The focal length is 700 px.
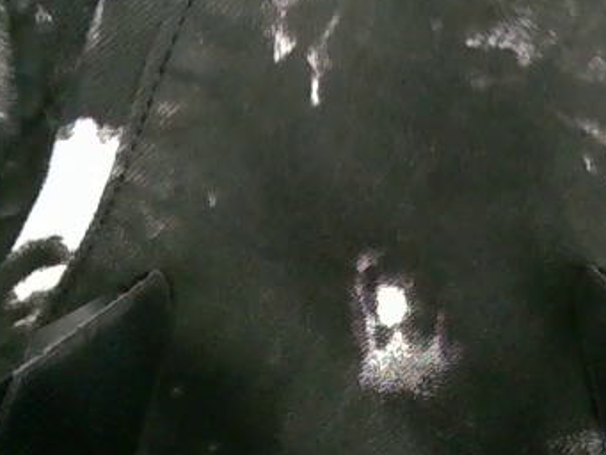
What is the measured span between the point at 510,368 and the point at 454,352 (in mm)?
13

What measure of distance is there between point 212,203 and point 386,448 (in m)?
0.067

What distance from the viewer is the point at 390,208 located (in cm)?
14.8

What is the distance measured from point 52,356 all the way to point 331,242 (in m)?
0.064

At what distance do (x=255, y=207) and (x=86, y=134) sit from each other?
38 millimetres

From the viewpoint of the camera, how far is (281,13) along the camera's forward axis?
5.96 inches

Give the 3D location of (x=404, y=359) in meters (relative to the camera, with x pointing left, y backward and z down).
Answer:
(-0.023, -0.154, 0.029)

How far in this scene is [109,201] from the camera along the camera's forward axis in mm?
151

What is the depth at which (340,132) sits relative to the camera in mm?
149

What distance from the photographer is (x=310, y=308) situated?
155mm

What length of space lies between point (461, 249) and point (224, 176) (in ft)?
0.176

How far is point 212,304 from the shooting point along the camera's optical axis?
15.3cm

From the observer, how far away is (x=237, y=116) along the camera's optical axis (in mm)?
152

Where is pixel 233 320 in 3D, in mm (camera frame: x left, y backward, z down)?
(15, -154, 20)

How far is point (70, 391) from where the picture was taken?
0.111 meters

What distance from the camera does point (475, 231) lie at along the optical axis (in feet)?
0.490

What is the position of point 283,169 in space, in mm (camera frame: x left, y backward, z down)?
(4, -151, -13)

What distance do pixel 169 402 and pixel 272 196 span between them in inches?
1.95
